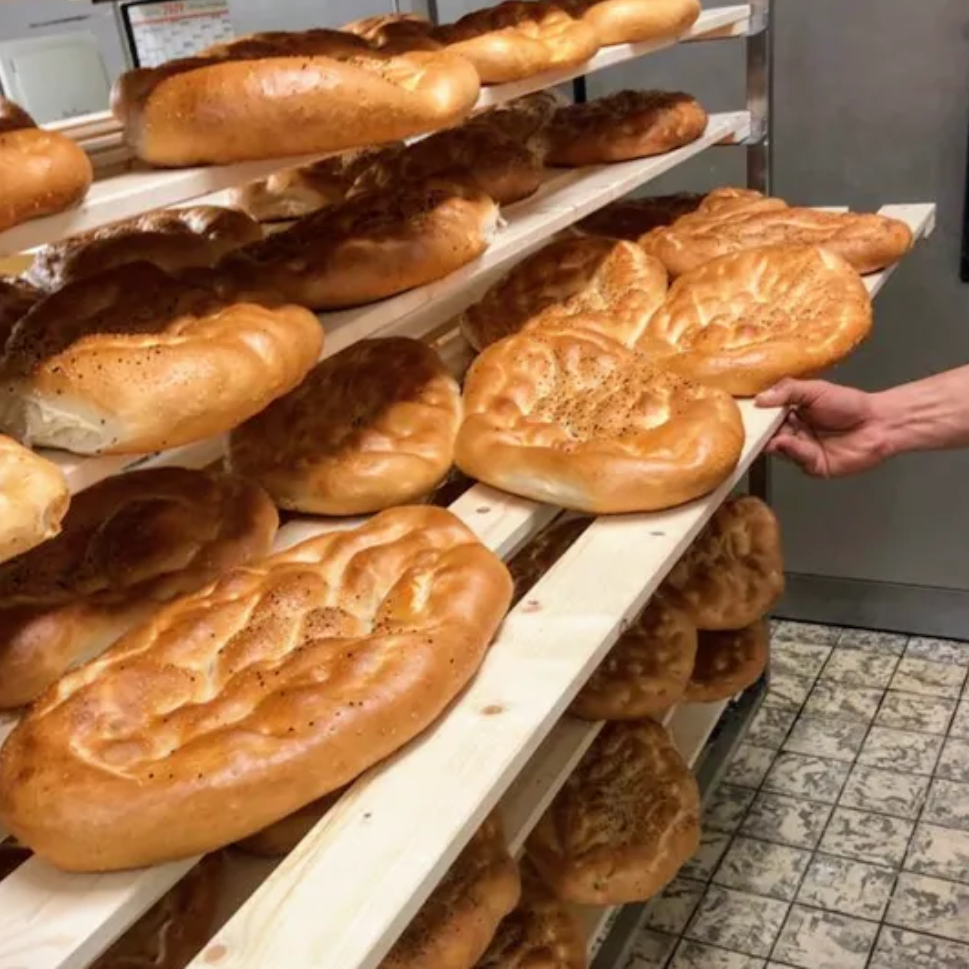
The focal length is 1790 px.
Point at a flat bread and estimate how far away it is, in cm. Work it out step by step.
Pixel: (592, 425)
Opposite edges: (465, 399), (738, 454)
Size in the image = sqrt((738 - 465)^2 + (454 - 399)^2) = 278 px
True size ≈ 21.5 cm
Distance from the camera = focal length * true size / size in the image = 1790 * 21.5 / 278 = 138.4 cm
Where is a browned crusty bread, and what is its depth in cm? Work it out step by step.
Pixel: (254, 693)
Opposite edges: (10, 827), (501, 561)
Size in the image = sqrt((501 - 10)^2 + (827 - 561)^2) = 558 px
True size ≈ 34.2 cm
Distance from the camera = focal length * true size / size in the image = 1790 * 34.2 / 558 = 109.7 cm
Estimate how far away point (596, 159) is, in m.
1.734
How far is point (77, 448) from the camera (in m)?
1.127
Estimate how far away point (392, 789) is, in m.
1.074
